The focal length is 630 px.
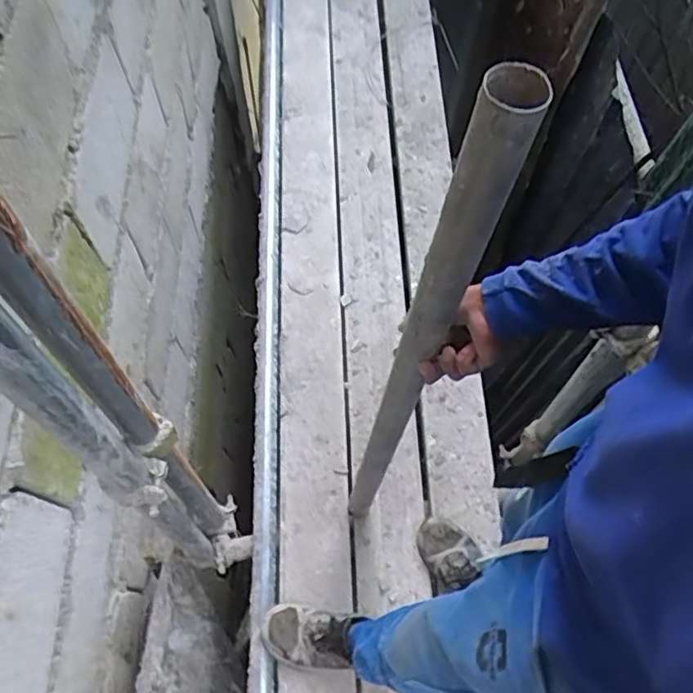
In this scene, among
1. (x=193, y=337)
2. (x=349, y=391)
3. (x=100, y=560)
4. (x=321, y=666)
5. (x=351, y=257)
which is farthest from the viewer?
(x=193, y=337)

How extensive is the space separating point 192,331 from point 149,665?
93.6 cm

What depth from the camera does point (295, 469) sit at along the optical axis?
1.354 metres

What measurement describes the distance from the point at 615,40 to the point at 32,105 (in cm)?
142.0

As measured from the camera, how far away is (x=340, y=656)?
3.756 feet

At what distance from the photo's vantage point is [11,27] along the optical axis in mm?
793

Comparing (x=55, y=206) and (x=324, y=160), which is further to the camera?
(x=324, y=160)

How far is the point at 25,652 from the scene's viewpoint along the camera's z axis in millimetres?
783

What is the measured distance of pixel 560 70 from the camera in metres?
1.807

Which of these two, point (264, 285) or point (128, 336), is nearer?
point (128, 336)

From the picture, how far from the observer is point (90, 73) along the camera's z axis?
41.69 inches

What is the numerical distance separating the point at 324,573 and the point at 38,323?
2.974 ft

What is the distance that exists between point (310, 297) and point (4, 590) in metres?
0.970

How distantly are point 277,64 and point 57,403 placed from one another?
159.5cm

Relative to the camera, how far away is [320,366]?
4.873 feet

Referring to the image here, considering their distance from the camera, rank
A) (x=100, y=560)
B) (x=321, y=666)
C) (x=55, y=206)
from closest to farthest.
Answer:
(x=55, y=206) → (x=100, y=560) → (x=321, y=666)

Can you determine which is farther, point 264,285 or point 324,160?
point 324,160

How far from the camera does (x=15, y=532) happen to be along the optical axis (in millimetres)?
760

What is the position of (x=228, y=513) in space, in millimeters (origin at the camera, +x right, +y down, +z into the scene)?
(-259, 366, 1373)

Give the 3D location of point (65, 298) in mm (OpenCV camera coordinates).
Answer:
(-248, -42, 554)

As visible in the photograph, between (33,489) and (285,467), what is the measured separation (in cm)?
61.1

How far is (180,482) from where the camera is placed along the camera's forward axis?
3.330ft

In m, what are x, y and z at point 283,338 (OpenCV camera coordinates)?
(-0.150, -0.019, 1.501)
